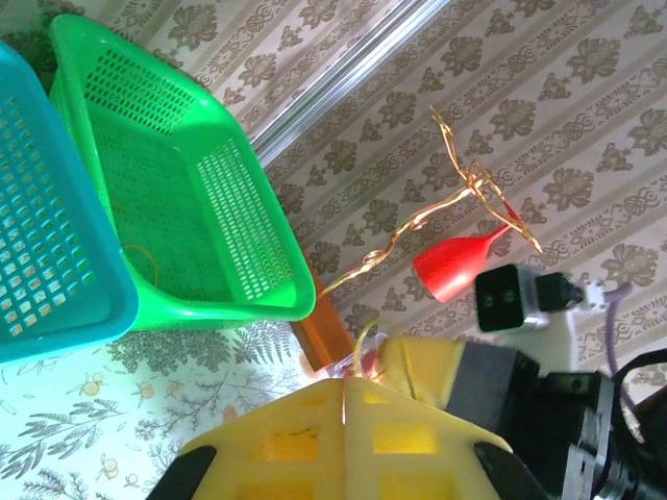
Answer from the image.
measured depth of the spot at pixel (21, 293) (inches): 11.4
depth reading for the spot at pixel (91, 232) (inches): 10.9
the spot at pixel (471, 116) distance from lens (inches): 26.5
